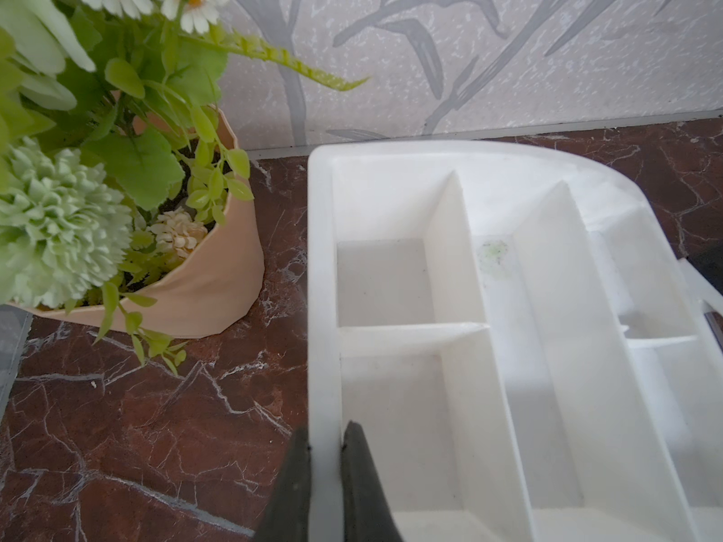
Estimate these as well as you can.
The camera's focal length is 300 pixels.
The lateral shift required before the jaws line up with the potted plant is 0.093 metres to the left.
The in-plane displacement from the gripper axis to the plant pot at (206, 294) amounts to 0.100 metres to the left and 0.040 metres down.
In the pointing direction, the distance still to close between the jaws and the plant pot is 0.148 metres.
